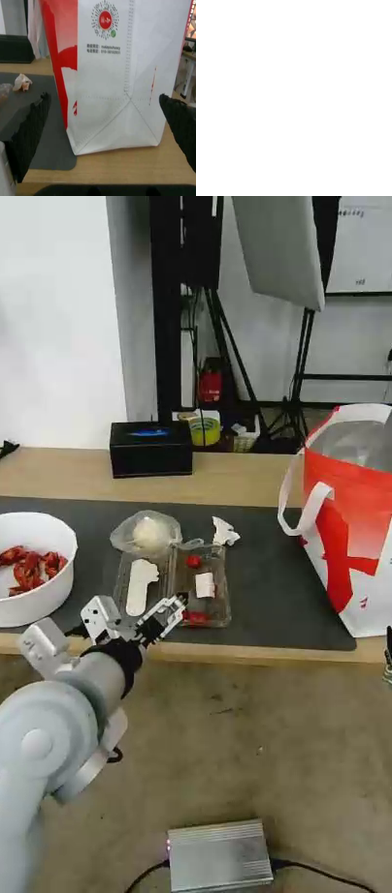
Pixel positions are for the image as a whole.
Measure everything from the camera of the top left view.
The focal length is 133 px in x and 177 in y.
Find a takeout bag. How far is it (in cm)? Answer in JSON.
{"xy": [117, 82], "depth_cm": 23.7}
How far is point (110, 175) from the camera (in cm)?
25.0
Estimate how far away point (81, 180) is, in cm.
24.1
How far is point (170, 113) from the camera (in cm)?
10.8
